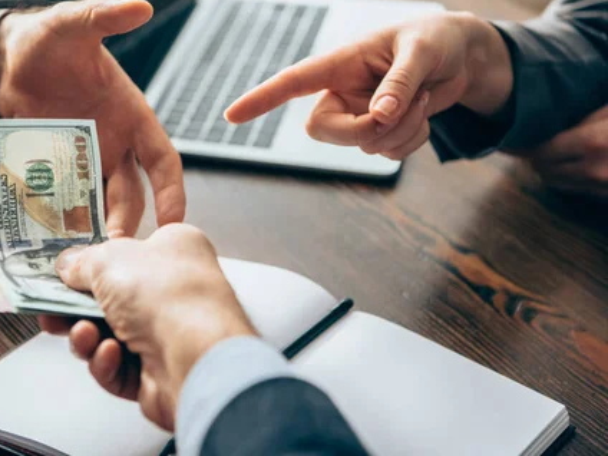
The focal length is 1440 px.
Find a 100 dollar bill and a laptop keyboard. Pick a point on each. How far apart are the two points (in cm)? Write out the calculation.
100 dollar bill: pixel (38, 208), depth: about 84.6 cm
Laptop keyboard: pixel (235, 68), depth: about 107.7 cm
Gap in the image plane: about 16.0 cm
Depth gap = 107.7 - 84.6 = 23.1 cm
Straight-line distance = sqrt(gap in the image plane^2 + depth gap^2) = sqrt(16.0^2 + 23.1^2) = 28.1 cm
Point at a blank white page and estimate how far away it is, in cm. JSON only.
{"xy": [277, 300], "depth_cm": 83.7}
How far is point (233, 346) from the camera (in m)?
0.702
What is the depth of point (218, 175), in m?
0.983
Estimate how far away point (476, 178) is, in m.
0.984
